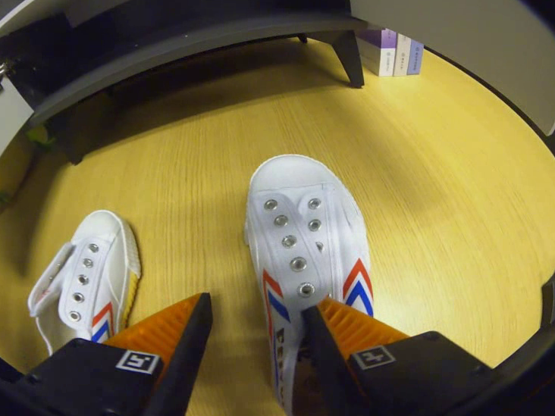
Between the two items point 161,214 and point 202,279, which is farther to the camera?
point 161,214

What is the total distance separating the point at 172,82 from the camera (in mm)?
379

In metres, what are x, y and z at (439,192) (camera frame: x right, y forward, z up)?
(0.170, 0.210, 0.014)

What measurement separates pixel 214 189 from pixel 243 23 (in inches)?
9.23

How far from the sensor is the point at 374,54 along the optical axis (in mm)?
299

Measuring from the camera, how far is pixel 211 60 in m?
0.411

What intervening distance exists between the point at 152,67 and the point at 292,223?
0.751 feet

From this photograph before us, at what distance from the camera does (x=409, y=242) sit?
0.190 meters

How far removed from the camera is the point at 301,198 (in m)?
0.158

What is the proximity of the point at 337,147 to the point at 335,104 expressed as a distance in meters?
0.092

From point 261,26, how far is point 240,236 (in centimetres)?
25.3

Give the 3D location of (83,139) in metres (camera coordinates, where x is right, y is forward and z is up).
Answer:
(-0.335, 0.302, 0.129)

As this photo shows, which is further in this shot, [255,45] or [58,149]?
[255,45]

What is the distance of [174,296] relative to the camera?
0.185m

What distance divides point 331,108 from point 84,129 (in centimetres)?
42.1

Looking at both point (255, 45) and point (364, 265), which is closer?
point (364, 265)

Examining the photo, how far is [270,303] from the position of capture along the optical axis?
0.136 meters

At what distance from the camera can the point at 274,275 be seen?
142 millimetres

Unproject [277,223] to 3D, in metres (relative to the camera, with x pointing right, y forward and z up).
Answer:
(0.000, 0.154, -0.012)

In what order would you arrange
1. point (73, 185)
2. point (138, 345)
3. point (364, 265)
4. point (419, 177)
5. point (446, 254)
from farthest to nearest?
point (73, 185) > point (419, 177) > point (446, 254) > point (364, 265) > point (138, 345)

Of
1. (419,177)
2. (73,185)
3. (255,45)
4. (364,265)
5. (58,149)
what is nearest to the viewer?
(364,265)

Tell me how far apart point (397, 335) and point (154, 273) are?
202 mm

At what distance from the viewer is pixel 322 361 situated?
8.3 centimetres
